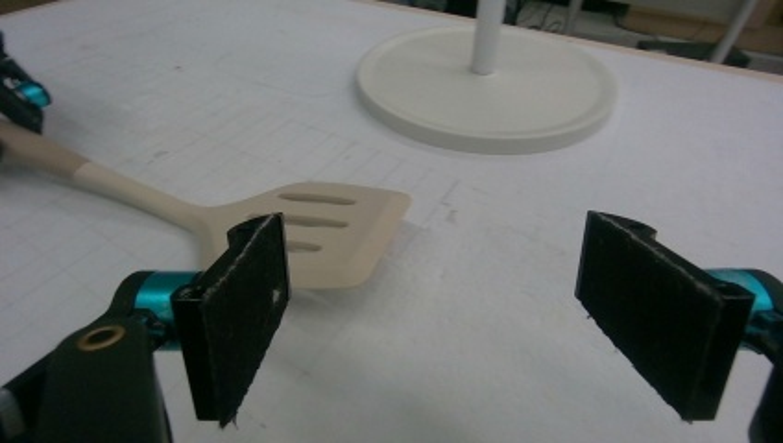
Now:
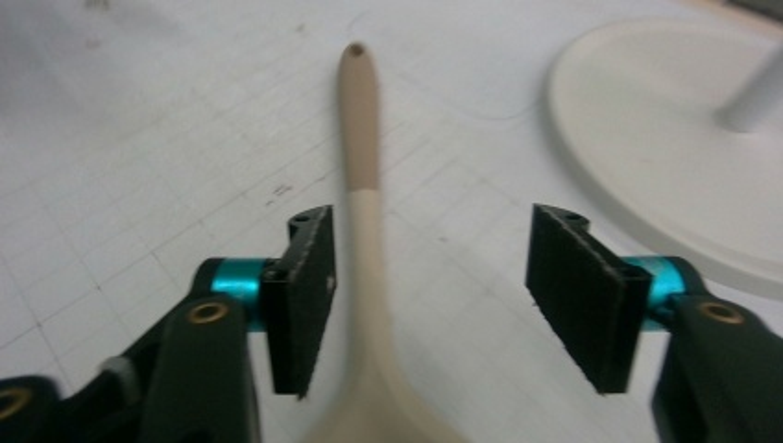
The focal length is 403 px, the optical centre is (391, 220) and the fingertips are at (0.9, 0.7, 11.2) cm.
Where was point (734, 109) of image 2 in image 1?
[474, 63]
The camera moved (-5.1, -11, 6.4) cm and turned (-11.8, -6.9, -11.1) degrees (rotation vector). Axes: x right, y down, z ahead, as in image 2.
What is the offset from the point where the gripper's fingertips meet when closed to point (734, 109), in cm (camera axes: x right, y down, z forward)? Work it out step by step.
In image 1: (474, 63)
Lens distortion: small
With the camera's turn undone = (474, 63) rotated by (11.8, 6.9, 11.1) degrees = (581, -23)
Parallax in x = 581 - 734 = -153 px
Pixels from centre = 581 - 391 = 190 px
Depth = (focal length · move right - pixels from centre · move ahead) / parallax = (403 · (-5.1) - 190 · 6.4) / (-153) = (-2055.3 - 1216) / (-153) = -3271.3 / (-153) = 21.4 cm
Right of the camera ≈ 18.4 cm
Down from the camera ≈ -6.0 cm
From the fingertips = (right, down, depth) - fingertips = (18.4, -6.0, 21.4) - (0.9, 0.7, 11.2) = (17.5, -6.7, 10.2) cm
Between the fingers? no
